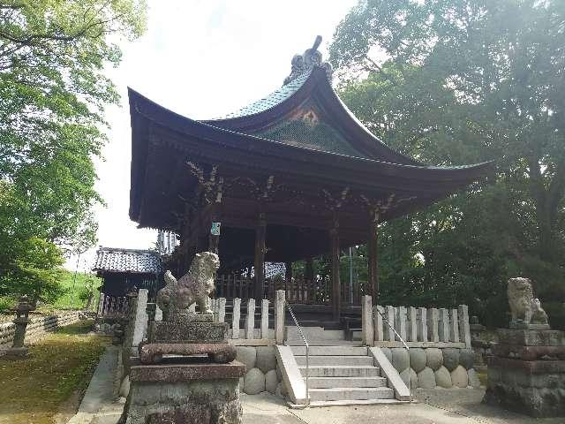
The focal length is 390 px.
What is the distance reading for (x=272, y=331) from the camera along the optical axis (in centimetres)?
805

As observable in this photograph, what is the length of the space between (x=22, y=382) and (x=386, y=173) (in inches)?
366

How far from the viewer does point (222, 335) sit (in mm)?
5047

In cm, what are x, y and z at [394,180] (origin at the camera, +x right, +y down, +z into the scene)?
(294, -83, 1023)

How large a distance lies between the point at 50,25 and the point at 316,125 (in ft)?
34.4

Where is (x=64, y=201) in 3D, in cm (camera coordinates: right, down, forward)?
(-788, -37, 1405)

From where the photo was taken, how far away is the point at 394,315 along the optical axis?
8.74 metres

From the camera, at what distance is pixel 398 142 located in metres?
19.1

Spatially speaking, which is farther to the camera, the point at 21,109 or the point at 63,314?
the point at 63,314

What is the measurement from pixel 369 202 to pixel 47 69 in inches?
518

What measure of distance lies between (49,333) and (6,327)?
7547 mm

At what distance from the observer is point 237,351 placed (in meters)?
7.42

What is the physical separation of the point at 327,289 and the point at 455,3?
49.9ft

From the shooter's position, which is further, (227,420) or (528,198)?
(528,198)

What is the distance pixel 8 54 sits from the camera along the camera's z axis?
14.3m

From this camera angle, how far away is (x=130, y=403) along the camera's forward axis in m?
4.44

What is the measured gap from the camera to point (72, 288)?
48469 mm

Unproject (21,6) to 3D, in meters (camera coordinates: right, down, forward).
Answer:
(-8.13, -6.40, 12.10)

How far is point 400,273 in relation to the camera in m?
17.2

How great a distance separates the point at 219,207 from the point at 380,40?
18888mm

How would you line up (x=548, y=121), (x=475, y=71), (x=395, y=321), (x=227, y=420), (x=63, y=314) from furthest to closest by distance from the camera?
(x=63, y=314), (x=475, y=71), (x=548, y=121), (x=395, y=321), (x=227, y=420)

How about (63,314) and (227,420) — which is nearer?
(227,420)

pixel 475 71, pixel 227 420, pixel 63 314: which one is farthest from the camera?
pixel 63 314
